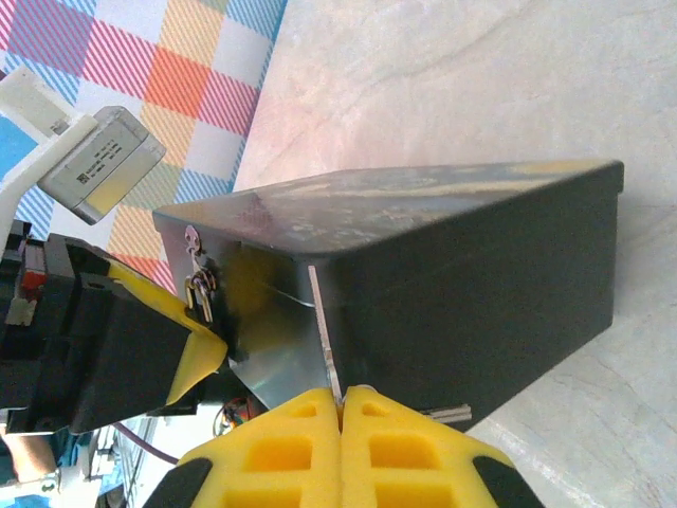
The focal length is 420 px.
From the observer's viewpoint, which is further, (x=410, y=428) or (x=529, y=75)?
(x=529, y=75)

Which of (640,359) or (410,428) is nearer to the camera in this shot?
(410,428)

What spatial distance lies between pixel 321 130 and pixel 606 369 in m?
0.396

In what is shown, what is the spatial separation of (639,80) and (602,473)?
217 millimetres

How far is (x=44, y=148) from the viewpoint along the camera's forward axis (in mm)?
151

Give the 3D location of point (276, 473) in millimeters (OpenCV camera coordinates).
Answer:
(-8, 32, 61)

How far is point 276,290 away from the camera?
13.3 cm

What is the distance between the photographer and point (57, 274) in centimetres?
14.3

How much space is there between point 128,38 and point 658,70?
0.673m

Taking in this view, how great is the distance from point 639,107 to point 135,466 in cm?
110.1

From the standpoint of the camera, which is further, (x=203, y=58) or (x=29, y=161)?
(x=203, y=58)

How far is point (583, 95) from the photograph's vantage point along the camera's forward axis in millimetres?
258

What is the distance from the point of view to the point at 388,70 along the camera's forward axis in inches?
16.63

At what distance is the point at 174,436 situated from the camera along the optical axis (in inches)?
30.10

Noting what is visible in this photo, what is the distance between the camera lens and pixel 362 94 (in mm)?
452

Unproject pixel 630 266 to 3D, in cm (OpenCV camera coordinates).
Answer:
(16.0, 0.6, 22.2)

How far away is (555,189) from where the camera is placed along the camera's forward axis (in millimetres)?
157

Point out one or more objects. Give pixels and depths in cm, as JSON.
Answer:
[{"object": "padlock", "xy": [199, 293], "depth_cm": 20.8}, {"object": "key", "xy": [325, 337], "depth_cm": 11.4}, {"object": "box", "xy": [476, 297], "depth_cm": 14.4}]
